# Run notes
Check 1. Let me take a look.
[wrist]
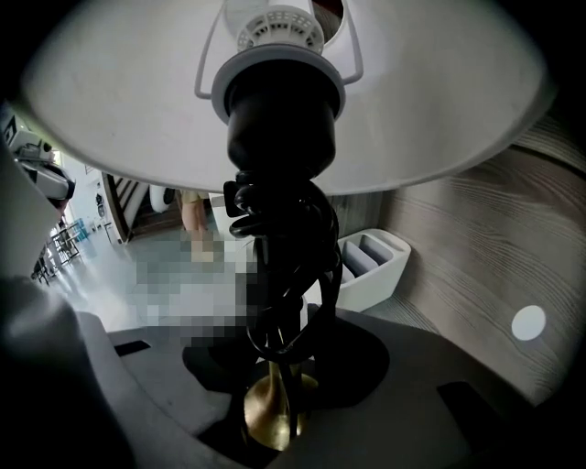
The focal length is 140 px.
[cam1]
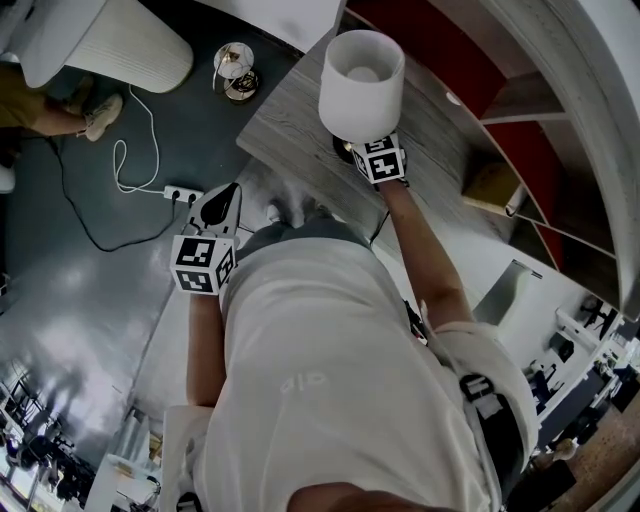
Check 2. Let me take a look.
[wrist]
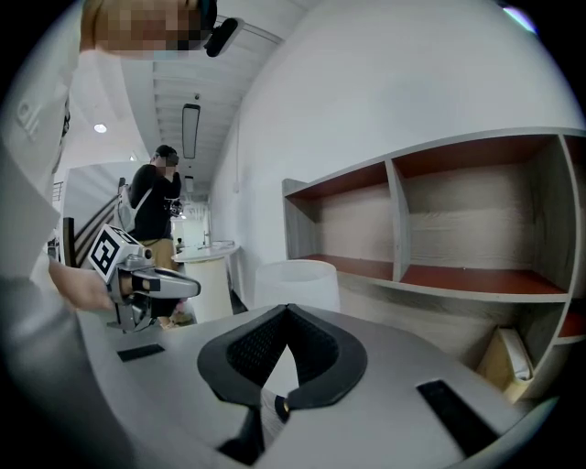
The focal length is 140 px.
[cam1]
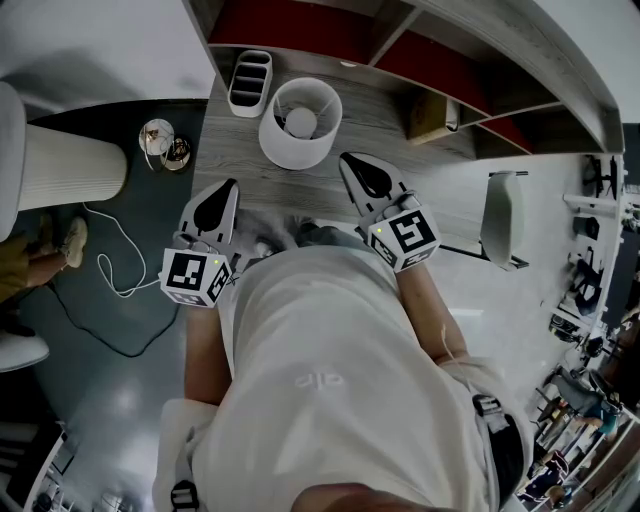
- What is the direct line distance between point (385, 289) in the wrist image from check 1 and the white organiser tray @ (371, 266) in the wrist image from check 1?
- About 5.7 cm
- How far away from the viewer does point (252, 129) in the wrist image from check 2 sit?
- About 101.2 cm
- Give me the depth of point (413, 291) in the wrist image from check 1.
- About 19.9 cm
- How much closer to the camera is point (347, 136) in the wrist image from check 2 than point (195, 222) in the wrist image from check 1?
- 70.9 cm
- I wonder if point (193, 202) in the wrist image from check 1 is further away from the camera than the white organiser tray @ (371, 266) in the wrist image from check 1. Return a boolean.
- True
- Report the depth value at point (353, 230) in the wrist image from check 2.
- About 39.6 cm
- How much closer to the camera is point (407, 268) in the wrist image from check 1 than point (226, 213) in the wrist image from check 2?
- 157.7 cm
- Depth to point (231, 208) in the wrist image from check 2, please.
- About 157.9 cm
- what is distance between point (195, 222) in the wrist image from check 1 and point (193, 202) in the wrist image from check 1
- About 17.5 cm
